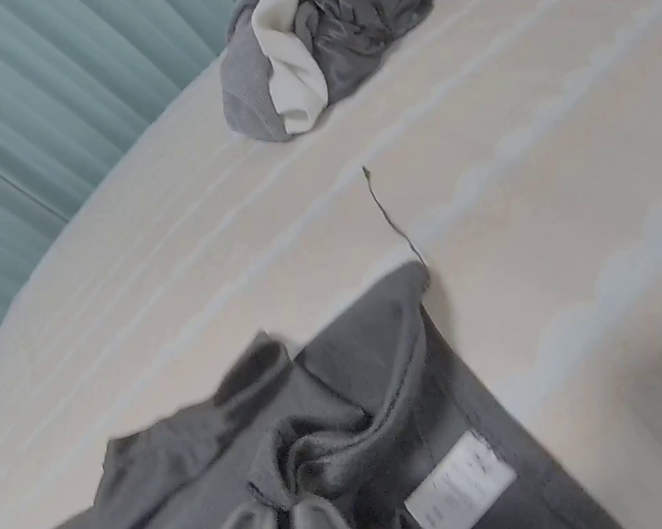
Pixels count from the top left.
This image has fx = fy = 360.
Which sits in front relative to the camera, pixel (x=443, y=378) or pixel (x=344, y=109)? pixel (x=443, y=378)
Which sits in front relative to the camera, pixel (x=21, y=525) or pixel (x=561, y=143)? pixel (x=561, y=143)
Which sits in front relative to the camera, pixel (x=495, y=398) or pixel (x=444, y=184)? pixel (x=495, y=398)
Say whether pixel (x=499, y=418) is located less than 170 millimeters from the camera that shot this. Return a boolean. true
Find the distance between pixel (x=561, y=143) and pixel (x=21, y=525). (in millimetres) 488
